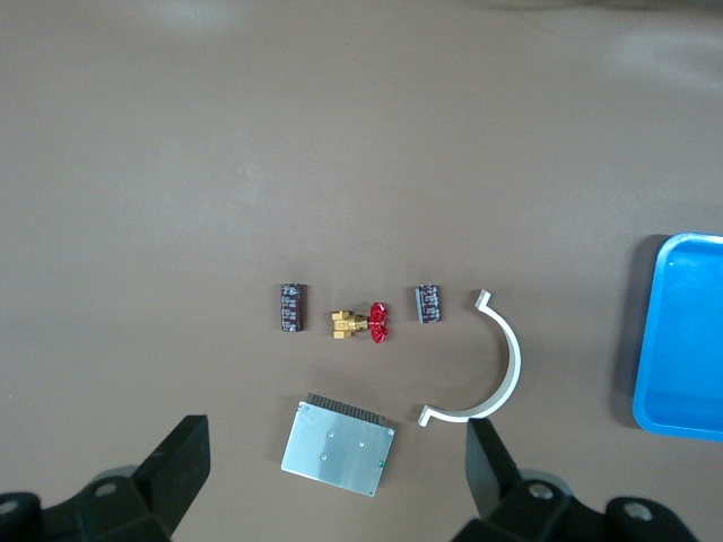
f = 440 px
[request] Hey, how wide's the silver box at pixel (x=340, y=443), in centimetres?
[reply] It measures about 12.9 centimetres.
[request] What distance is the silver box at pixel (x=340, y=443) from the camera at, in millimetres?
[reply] Somewhere near 574 millimetres.
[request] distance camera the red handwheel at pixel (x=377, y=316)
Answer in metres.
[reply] 0.557 metres or so.
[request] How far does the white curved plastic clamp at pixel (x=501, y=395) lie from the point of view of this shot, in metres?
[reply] 0.580 metres, roughly.
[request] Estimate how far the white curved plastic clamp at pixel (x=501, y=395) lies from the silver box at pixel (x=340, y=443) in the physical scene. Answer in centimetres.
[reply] Around 22.1 centimetres, point to point.
